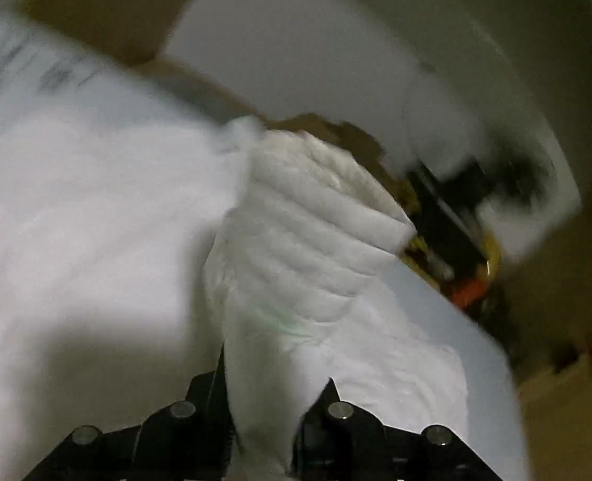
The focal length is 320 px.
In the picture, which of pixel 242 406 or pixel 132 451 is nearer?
pixel 132 451

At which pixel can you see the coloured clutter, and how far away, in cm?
(468, 248), 151.0 cm

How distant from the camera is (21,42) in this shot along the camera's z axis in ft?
1.06

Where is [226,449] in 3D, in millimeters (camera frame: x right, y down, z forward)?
(-15, 49, 65)

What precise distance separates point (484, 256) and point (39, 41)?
192.3 cm

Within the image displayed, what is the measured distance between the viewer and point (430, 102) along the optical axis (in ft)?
5.07

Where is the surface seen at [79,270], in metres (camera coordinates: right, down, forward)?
(-0.114, 0.015, 0.145)

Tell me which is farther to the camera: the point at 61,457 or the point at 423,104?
the point at 423,104

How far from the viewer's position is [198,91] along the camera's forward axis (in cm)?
138.2

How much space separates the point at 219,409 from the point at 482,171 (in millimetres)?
1631

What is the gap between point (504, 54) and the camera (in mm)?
1303

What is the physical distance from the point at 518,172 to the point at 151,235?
1.75m

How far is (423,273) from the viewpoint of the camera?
1.60m

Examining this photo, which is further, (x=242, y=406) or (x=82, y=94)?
(x=82, y=94)

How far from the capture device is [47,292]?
0.12 meters

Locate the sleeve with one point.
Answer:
(310, 237)

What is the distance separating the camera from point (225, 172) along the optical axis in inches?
11.63

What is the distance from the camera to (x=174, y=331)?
0.17m

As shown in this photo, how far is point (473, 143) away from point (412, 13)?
798 mm
